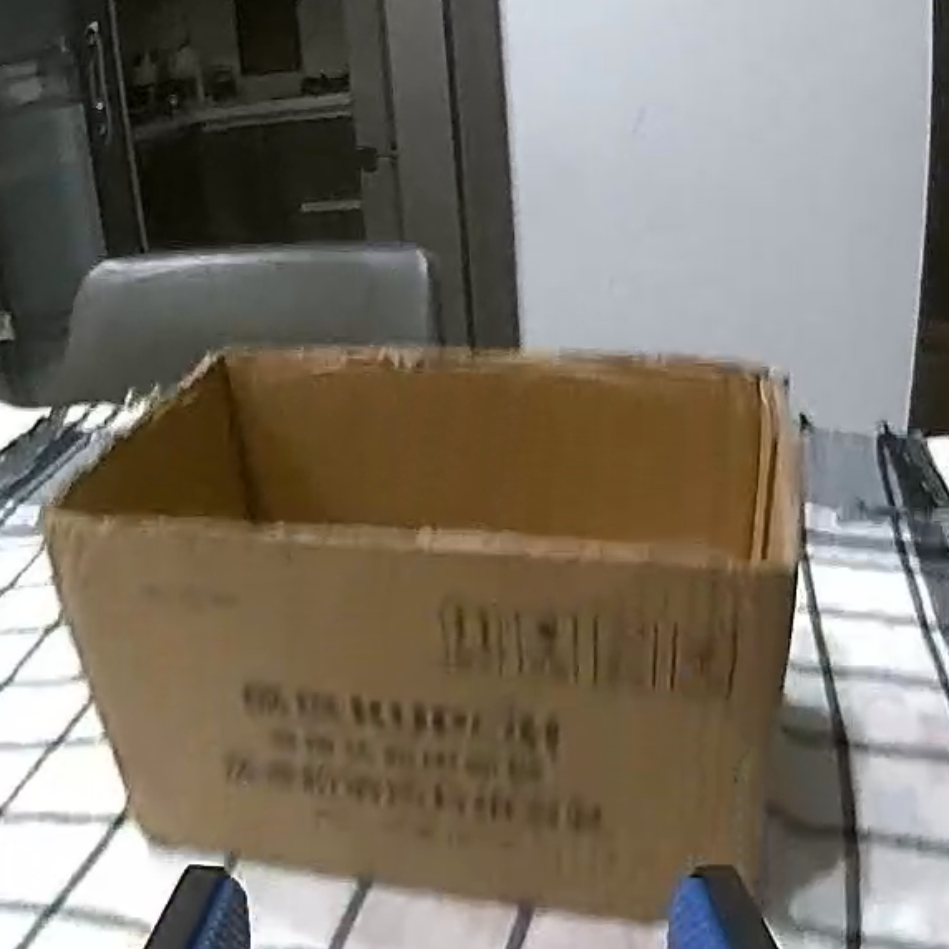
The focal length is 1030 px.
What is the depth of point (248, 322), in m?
0.829
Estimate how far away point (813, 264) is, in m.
1.323
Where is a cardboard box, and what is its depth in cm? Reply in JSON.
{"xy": [438, 619], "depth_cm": 28.4}
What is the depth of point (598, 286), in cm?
142.9
